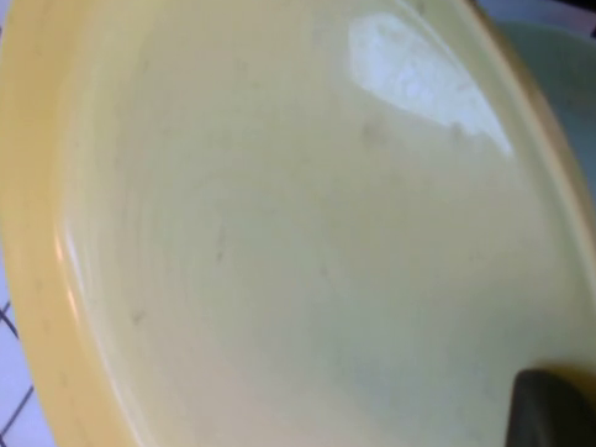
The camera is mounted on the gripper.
1. Answer this for the image: the point at column 53, row 111 closer to the camera than the point at column 553, row 73?
yep
2. Answer this for the image: the point at column 541, row 57 closer to the camera than the point at column 559, row 380?
nope
3. Answer this for the image: the point at column 47, row 94 closer to the camera than the point at column 550, row 427?
nope
4. Camera distance of the point at column 523, row 426?
Roughly 10.7 centimeters.
5. Taking depth into account, what's the distance between the point at column 541, row 57 and the point at column 53, row 111?
Roughly 16.3 centimeters in a straight line.
6. Length of the straight line joining the point at column 47, row 94 and the point at column 553, row 73?
16.6 centimeters or so.
